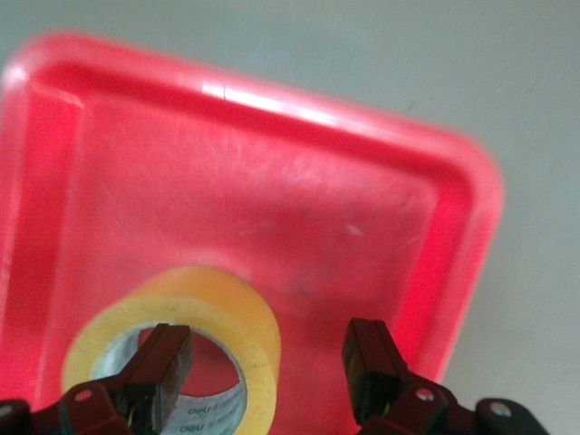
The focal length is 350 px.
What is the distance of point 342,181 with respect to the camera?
8.20 inches

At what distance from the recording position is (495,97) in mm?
199

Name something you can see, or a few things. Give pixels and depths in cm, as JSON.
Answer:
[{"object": "red tray", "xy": [272, 181], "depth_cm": 21.0}, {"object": "tape", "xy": [245, 317], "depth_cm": 17.7}]

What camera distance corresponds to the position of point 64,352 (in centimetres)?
23.0

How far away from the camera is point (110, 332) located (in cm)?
16.9

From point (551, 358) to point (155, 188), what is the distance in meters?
0.272

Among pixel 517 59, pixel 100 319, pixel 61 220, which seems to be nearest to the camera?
pixel 100 319

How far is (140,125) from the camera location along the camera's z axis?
0.206 m

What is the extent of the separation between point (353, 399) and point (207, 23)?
0.201 meters

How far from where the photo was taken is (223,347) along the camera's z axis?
0.171 meters

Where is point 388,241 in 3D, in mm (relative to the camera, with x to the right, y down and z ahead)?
(58, 14, 213)

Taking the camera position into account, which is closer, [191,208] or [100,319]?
[100,319]

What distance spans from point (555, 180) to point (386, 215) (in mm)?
102

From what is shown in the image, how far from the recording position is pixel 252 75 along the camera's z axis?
20.1cm

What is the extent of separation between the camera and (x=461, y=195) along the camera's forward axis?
0.621 ft

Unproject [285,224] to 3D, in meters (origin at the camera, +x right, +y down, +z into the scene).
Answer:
(-0.004, 0.003, 0.214)

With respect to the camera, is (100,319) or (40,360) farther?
(40,360)
